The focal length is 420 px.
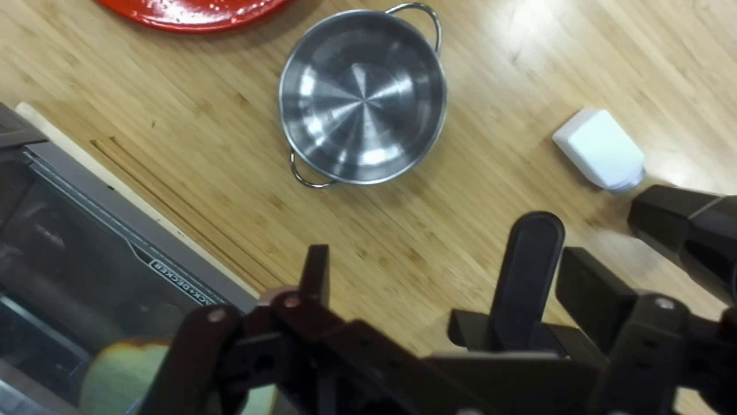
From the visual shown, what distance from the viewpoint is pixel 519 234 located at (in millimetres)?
375

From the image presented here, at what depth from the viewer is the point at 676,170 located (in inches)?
14.20

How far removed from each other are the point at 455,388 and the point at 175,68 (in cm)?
36.5

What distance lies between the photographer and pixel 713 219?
28.3 centimetres

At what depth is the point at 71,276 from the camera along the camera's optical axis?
0.34 metres

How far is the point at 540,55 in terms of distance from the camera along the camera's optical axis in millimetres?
340

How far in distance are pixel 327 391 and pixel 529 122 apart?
1.040ft

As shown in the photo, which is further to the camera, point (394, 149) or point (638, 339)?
point (394, 149)

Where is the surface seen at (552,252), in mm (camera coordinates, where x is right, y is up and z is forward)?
(162, -38, 374)

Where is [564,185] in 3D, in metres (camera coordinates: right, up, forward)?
(0.170, 0.021, 0.368)

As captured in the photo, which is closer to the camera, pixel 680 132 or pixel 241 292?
pixel 241 292

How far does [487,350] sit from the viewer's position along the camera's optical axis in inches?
14.12

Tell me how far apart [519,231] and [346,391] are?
0.31 meters

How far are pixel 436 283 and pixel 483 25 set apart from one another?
8.91 inches

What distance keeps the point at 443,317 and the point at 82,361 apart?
31.7 cm

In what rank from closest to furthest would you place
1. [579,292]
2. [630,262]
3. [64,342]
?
[579,292]
[64,342]
[630,262]

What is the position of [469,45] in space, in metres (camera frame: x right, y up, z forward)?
(0.081, 0.132, 0.341)

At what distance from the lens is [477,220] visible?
38.0 centimetres

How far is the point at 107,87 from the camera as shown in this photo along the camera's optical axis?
362 millimetres

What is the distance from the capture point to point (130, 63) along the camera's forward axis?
1.169ft

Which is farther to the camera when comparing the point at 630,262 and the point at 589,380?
the point at 630,262

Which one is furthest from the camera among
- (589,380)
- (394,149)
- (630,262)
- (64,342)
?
(630,262)

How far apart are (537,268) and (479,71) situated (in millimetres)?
179
